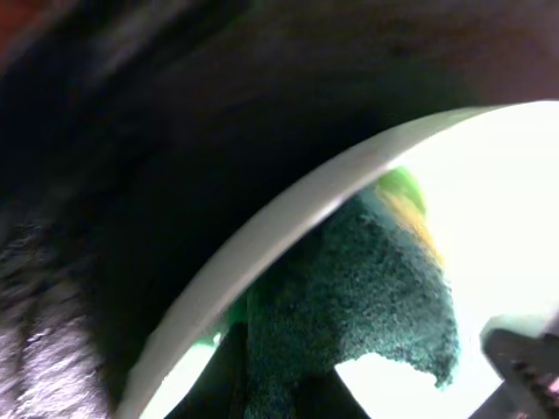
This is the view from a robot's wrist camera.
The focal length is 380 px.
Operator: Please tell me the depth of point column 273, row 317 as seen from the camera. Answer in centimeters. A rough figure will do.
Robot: About 7 centimeters from the camera.
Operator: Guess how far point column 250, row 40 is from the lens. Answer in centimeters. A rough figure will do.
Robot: Its depth is about 6 centimeters.
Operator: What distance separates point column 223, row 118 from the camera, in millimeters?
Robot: Point column 223, row 118 sits about 69 millimeters away.
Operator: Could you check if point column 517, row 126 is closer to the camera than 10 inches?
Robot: yes
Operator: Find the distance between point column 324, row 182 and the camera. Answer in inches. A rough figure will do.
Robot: About 3 inches.
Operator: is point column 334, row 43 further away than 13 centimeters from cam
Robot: no
